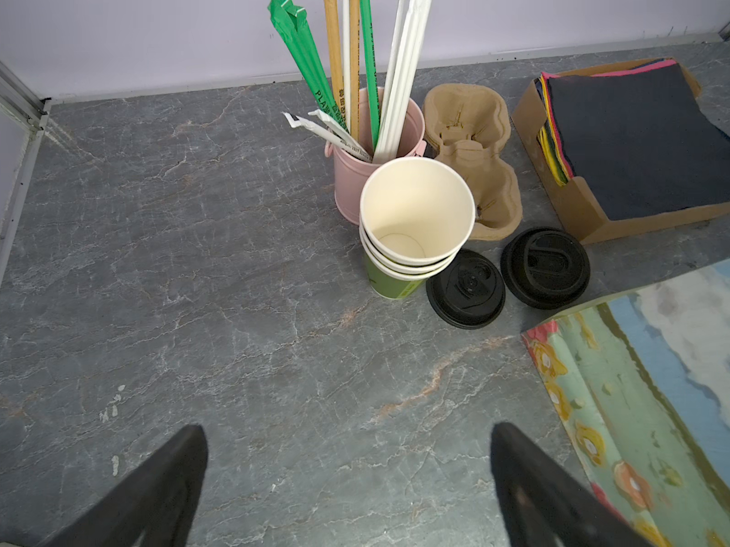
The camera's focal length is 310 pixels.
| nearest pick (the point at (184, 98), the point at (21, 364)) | The point at (21, 364). |
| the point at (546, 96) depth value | 407 millimeters. |
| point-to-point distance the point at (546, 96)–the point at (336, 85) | 284 millimeters. |
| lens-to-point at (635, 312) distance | 230 millimeters. |
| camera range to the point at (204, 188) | 402 millimeters. |
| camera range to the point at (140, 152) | 415 millimeters. |
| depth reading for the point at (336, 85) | 294 millimeters. |
